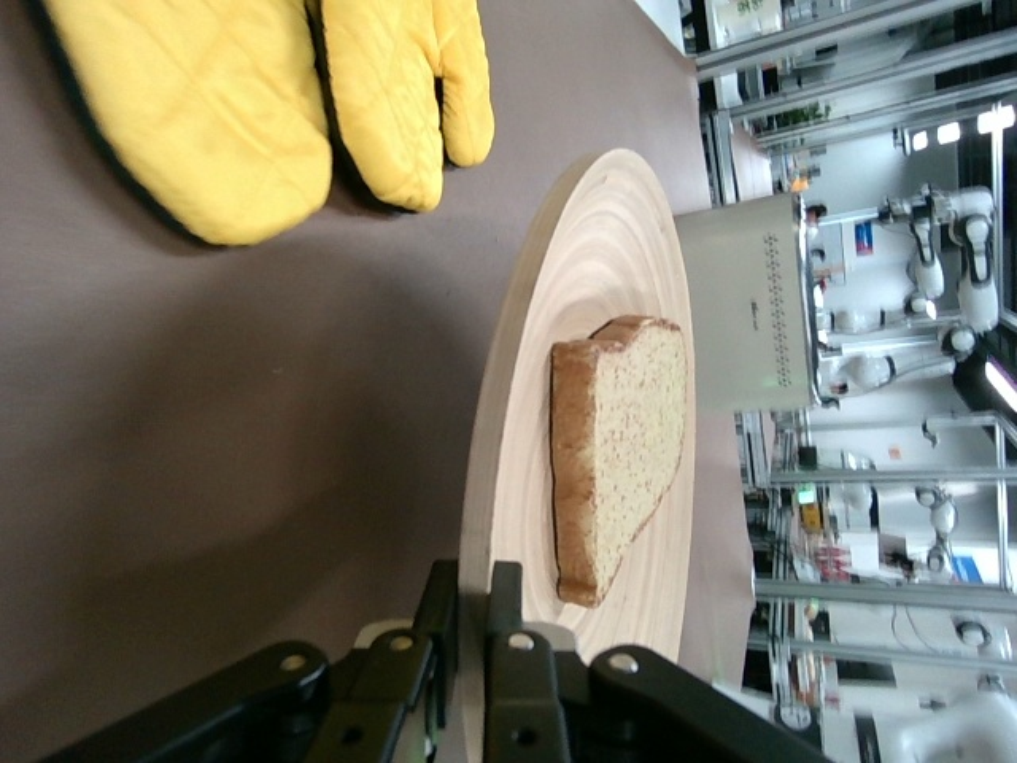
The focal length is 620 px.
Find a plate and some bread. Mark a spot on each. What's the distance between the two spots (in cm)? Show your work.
Plate: at (604, 304), depth ≈ 25.2 cm
Bread: at (626, 429), depth ≈ 23.7 cm
Difference across the image ≈ 5.1 cm
Depth difference = 25.2 − 23.7 = 1.5 cm
Distance = √(difference across the image² + depth difference²) = √(5.1² + 1.5²) = 5.3 cm
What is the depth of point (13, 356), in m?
0.15
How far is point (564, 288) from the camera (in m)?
0.21
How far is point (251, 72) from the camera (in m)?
0.21
